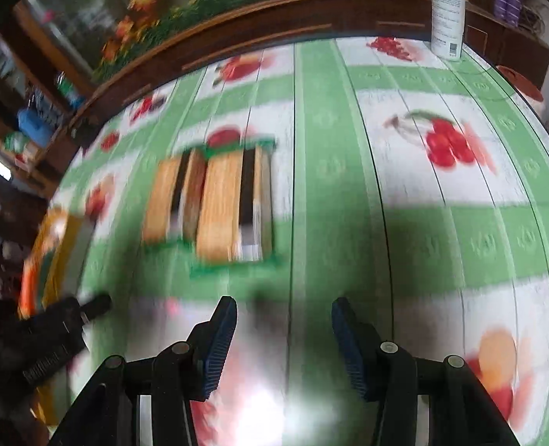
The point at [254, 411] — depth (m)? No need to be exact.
Approximately 0.11 m.
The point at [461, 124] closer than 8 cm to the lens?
No
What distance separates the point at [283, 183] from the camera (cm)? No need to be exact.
About 18 cm from the camera.
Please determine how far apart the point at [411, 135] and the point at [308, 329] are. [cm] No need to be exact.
Looks like 17 cm.
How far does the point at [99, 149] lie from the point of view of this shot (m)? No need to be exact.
I'd estimate 0.35 m.
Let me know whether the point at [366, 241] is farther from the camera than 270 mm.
No
